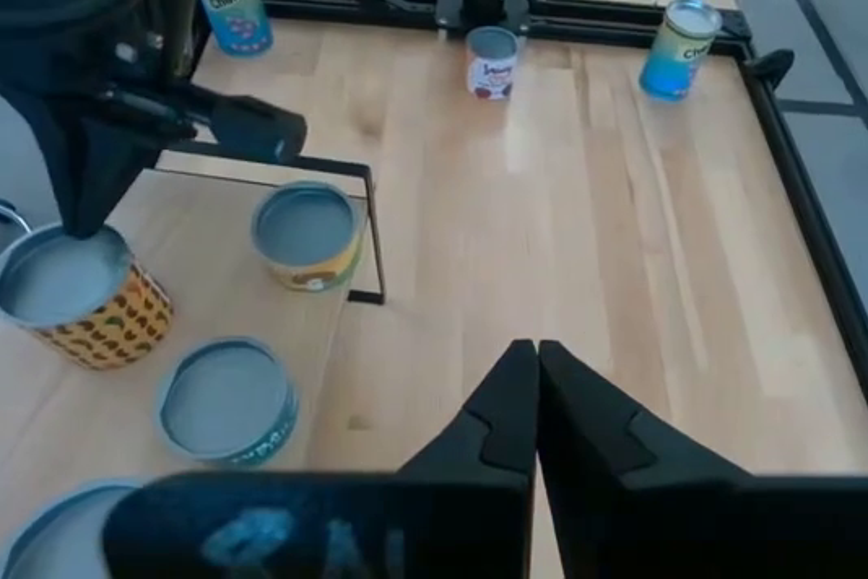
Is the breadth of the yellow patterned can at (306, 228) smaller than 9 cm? yes
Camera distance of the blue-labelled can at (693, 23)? ~61.9 cm
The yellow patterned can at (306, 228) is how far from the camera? ~32.9 cm
